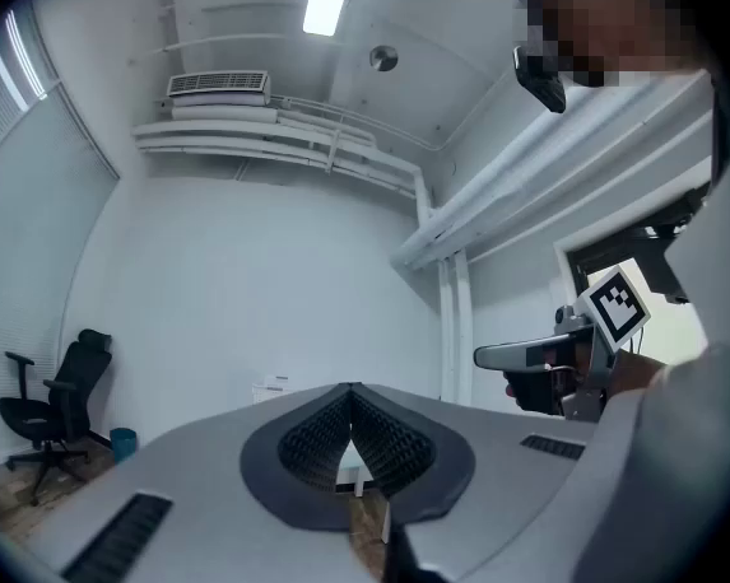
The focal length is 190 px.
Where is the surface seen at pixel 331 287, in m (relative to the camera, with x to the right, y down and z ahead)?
(-0.265, -0.036, 1.523)

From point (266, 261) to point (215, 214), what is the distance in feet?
2.206

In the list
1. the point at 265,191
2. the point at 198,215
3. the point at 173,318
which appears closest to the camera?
the point at 173,318

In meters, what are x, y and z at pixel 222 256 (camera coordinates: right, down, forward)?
(-1.109, -0.274, 1.261)

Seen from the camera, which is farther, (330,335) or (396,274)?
(396,274)

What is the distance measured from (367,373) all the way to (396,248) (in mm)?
1184

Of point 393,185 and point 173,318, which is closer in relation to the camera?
point 173,318

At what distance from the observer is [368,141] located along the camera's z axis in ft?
4.696

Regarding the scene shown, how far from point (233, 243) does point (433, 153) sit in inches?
87.98

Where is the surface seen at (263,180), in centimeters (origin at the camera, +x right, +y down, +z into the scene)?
(-97.6, -109.2, 156.0)

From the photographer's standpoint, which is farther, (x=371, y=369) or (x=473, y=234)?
(x=371, y=369)

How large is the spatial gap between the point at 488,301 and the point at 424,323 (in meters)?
0.607

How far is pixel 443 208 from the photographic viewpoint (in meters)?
1.133

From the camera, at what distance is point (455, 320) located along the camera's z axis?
1.406 meters

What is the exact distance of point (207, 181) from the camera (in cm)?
134.5

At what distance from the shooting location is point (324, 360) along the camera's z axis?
4.416 ft

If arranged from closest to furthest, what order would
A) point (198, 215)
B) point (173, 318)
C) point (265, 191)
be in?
1. point (173, 318)
2. point (198, 215)
3. point (265, 191)

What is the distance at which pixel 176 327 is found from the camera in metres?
1.007

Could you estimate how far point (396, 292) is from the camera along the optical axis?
1730 millimetres

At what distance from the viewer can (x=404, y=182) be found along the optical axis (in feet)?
5.559

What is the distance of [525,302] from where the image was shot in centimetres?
105.3

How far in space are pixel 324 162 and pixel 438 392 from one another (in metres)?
2.324

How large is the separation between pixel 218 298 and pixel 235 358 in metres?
0.454
